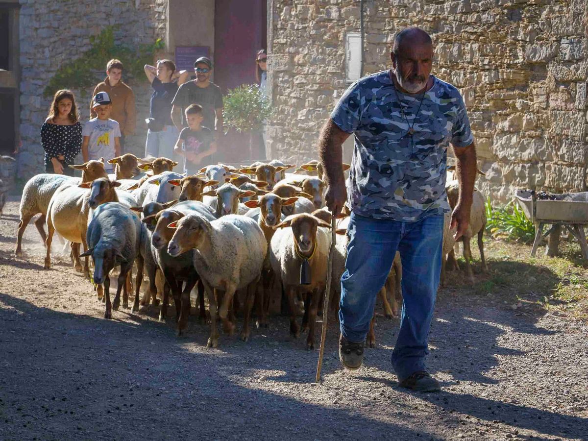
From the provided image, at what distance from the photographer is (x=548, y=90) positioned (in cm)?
1010

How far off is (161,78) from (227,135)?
151 inches

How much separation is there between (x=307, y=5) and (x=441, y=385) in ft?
32.4

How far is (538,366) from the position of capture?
5.59 meters

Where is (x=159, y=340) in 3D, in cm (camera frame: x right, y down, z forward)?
(-104, 94, 617)

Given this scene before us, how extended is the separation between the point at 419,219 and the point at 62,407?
89.1 inches

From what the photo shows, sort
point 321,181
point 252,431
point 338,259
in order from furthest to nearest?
1. point 321,181
2. point 338,259
3. point 252,431

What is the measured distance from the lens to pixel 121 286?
7.06 metres

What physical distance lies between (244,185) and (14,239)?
4068mm

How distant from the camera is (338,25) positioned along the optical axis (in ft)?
43.1

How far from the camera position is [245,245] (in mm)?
6508

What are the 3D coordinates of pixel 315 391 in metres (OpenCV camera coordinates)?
(0.13, 1.03, 4.79)

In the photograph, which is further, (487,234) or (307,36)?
(307,36)

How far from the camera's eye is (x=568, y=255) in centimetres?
908

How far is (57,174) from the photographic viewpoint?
31.7 ft

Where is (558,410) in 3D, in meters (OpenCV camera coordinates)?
(1.53, 1.10, 4.58)

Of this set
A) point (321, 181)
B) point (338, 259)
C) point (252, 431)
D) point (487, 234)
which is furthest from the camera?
point (487, 234)

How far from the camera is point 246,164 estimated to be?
42.1 feet

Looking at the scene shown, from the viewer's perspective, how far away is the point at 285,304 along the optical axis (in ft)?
23.5

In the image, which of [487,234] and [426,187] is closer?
[426,187]

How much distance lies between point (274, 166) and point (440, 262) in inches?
212

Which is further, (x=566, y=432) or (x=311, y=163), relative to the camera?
(x=311, y=163)

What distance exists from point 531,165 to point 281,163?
3.29 metres
